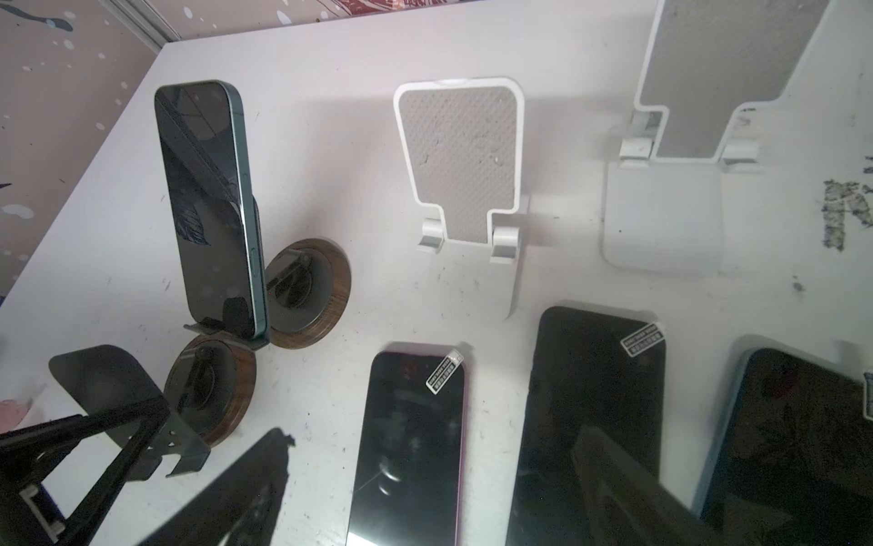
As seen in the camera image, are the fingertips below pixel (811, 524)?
no

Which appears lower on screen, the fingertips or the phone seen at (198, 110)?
the fingertips

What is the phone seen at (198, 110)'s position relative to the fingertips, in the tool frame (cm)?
left 13.4; up 8.4; forward 13.6

